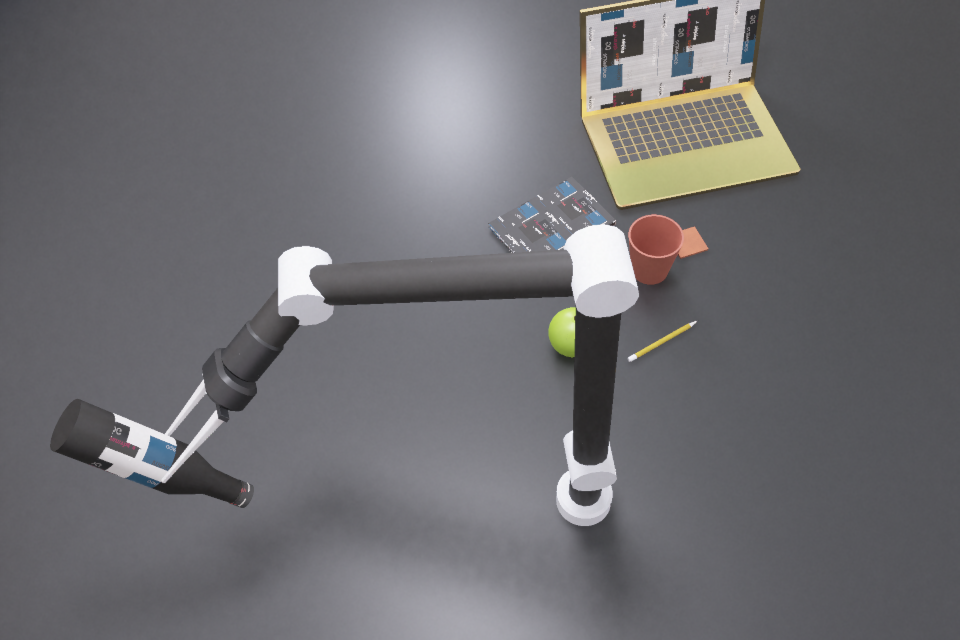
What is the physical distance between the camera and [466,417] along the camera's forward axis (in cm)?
139.9

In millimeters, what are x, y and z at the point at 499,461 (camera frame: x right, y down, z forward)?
(28, 203, 1358)

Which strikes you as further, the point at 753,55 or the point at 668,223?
the point at 753,55

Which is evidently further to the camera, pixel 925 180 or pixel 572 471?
pixel 925 180

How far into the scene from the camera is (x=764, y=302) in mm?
1495

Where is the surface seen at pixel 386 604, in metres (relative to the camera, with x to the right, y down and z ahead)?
(-0.123, 0.375, 1.250)

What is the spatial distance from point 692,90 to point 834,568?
2.903 ft

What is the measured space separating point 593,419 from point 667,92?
33.89 inches

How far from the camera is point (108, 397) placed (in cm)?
143.5

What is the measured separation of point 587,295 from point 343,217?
856 mm

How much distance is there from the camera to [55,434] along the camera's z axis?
40.14 inches

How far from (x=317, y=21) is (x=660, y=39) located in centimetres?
69.7

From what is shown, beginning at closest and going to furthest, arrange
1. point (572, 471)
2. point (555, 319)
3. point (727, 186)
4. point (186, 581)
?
point (572, 471) → point (186, 581) → point (555, 319) → point (727, 186)

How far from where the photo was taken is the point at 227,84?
5.921 feet

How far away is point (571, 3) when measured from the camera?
6.247 ft

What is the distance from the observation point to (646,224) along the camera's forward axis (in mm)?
1496

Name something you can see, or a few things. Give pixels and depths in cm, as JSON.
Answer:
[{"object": "pen", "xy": [661, 341], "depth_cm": 145.2}, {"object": "tile", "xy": [692, 243], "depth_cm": 155.8}]

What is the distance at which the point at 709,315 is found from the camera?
1.484 m
